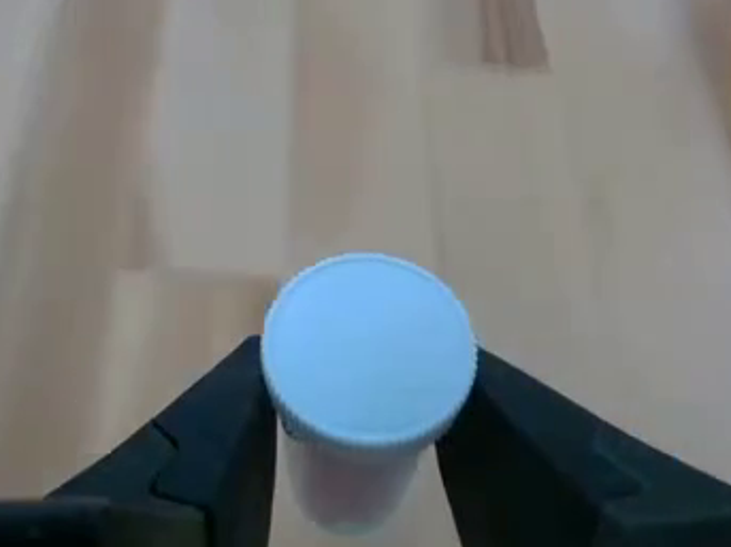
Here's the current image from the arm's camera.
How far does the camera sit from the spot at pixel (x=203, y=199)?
7.8 in

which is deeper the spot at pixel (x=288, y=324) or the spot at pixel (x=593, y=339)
The spot at pixel (x=593, y=339)

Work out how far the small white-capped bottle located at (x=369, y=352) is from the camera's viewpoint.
3.3 in

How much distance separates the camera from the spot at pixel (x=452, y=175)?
8.3 in

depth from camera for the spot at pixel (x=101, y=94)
8.3 in

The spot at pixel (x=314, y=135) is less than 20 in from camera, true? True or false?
True

